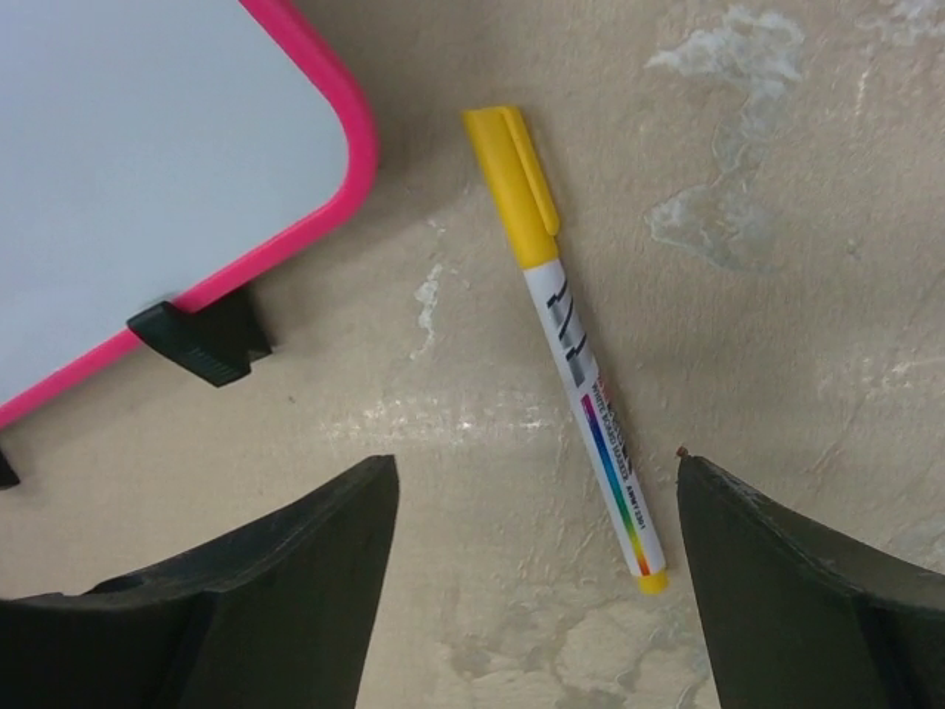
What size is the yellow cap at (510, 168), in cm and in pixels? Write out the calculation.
Real span ≈ 3.9 cm
Edges: (488, 108), (547, 262)
Span in pixels = √((547 - 488)² + (262 - 108)²) = 165 px
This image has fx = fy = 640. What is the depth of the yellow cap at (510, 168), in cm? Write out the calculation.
Distance from the camera = focal length · real span / span in pixels = 640 · 3.9 / 165 = 15.1 cm
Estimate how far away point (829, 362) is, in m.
0.161
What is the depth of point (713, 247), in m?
0.159
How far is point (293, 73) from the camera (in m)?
0.123
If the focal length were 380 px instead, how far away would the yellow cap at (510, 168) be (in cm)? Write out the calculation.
Distance from the camera = focal length · real span / span in pixels = 380 · 3.9 / 165 = 9.0 cm
